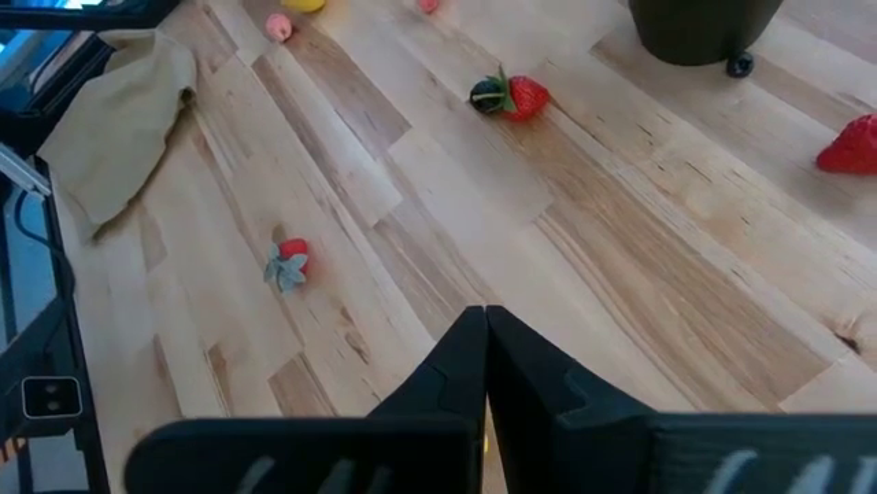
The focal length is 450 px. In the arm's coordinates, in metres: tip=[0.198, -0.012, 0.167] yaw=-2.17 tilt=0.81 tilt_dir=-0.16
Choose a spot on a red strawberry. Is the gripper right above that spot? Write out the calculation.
Red strawberry: pixel (847, 157)
Spot straight below the gripper: (589, 376)
Offset right in the image ≈ 0.149 m
Offset up in the image ≈ 0.110 m
Image right, in the arm's axes = (cos(yaw), sin(yaw)) = (cos(-2.17), sin(-2.17)) = (-0.564, -0.826)
Image up, in the arm's axes = (-sin(yaw), cos(yaw)) = (0.826, -0.564)
Move = offset right × image right + offset up × image up = 0.149 × (-0.564, -0.826) + 0.110 × (0.826, -0.564) = (0.007, -0.185) m
Target = tip + move = (0.198, -0.012) + (0.007, -0.185) = (0.205, -0.197) m
Distance to move = √(0.007² + (-0.185)²) = 0.185 m
Lined up (within 0.02 m)? 0.185 ≥ 0.02, so no
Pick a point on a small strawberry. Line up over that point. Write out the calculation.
Small strawberry: pixel (288, 255)
Spot straight below the gripper: (589, 376)
Offset right in the image ≈ -0.217 m
Offset up in the image ≈ 0.096 m
Image right, in the arm's axes = (cos(yaw), sin(yaw)) = (cos(-2.17), sin(-2.17)) = (-0.564, -0.826)
Image up, in the arm's axes = (-sin(yaw), cos(yaw)) = (0.826, -0.564)
Move = offset right × image right + offset up × image up = -0.217 × (-0.564, -0.826) + 0.096 × (0.826, -0.564) = (0.202, 0.125) m
Target = tip + move = (0.198, -0.012) + (0.202, 0.125) = (0.400, 0.113) m
Distance to move = √(0.202² + 0.125²) = 0.238 m
Already lined up (within 0.02 m)? 0.238 ≥ 0.02, so no
